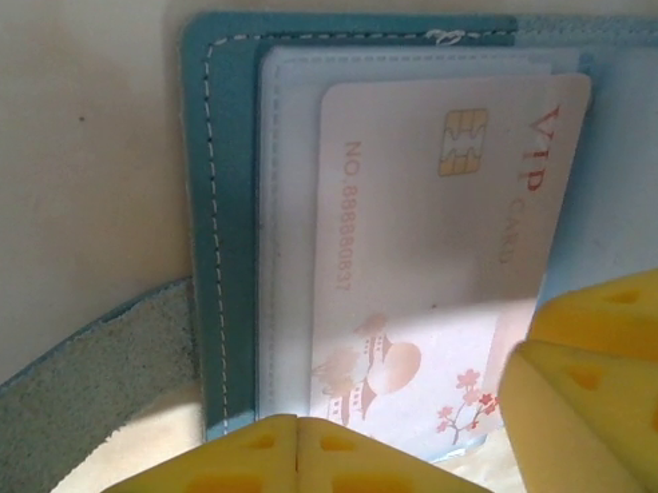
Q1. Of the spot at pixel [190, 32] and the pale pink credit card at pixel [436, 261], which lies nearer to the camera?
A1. spot at pixel [190, 32]

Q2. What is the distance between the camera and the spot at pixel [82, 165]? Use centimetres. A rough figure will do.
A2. 7

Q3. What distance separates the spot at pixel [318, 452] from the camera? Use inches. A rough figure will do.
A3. 3

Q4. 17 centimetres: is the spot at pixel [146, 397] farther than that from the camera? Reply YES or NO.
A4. NO.

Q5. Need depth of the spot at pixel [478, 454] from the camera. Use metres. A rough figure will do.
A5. 0.15

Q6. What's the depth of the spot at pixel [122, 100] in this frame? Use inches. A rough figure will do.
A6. 3

